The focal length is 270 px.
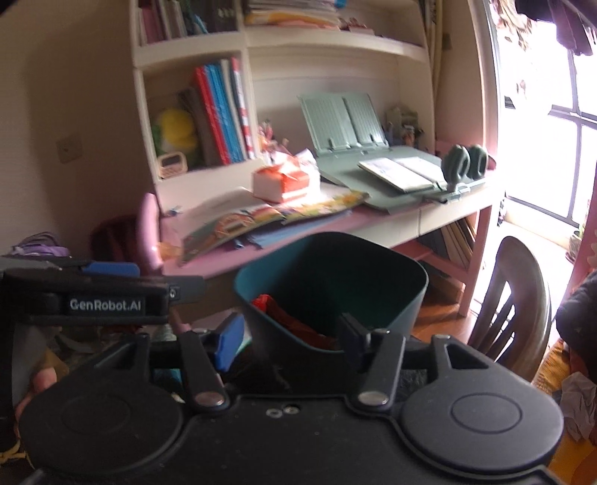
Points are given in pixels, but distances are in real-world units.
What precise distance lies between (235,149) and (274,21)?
415 mm

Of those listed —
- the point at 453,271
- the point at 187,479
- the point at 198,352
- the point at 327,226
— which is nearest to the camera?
the point at 187,479

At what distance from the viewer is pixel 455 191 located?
22.84 inches

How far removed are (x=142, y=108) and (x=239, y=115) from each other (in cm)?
26.5

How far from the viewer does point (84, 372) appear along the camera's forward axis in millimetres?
56

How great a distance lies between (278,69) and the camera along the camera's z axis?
836 millimetres

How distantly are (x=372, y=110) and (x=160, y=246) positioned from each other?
89.4cm

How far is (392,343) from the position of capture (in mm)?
84

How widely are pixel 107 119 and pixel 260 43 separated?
53.7 cm

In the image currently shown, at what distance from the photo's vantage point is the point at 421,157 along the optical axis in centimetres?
81.2

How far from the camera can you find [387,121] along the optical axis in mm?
1061

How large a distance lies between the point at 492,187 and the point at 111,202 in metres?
1.289

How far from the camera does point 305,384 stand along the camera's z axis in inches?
12.60

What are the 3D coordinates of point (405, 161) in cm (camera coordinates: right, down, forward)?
(32.5, -26.4, 72.5)

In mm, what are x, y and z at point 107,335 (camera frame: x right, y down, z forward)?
(-645, 287, 784)

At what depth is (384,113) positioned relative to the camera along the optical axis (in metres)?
1.076

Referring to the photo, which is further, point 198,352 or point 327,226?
point 327,226

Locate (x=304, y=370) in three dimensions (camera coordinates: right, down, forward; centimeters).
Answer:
(1.4, 13.4, 30.1)

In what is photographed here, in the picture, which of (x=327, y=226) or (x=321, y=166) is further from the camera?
(x=321, y=166)

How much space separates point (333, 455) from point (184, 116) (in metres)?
0.813

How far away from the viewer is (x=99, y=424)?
0.039m

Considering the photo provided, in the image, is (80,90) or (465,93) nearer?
(80,90)

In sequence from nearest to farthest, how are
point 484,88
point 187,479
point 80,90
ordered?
point 187,479 < point 80,90 < point 484,88
